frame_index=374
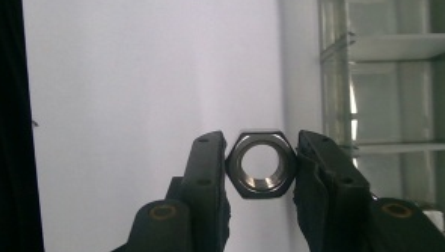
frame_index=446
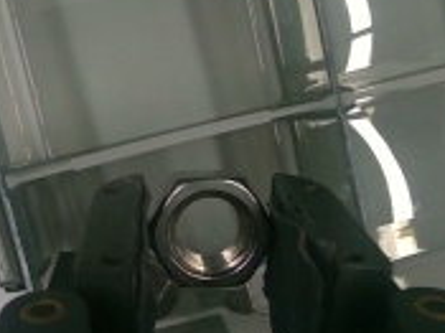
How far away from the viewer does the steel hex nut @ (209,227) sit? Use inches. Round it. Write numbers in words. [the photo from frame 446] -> three inches
